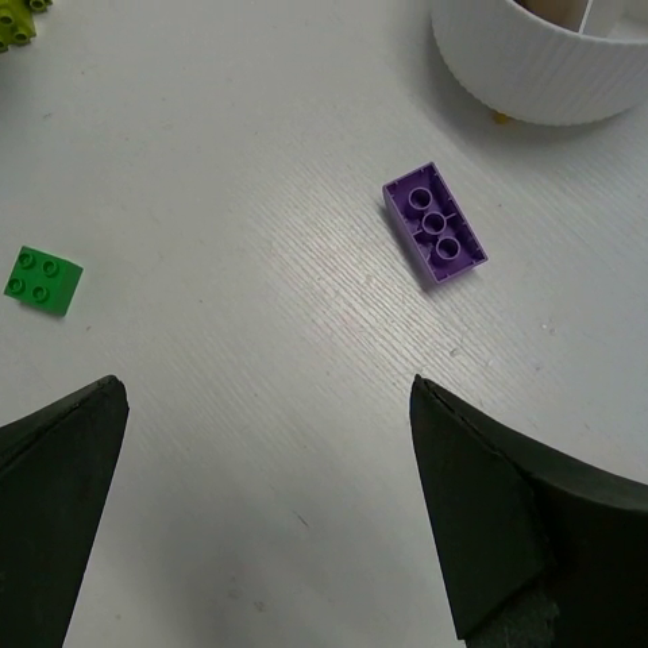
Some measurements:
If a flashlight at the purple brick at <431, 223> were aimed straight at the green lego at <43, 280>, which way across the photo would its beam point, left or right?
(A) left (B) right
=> (A) left
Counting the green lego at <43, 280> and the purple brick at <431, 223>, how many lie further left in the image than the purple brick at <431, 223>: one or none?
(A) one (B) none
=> (A) one
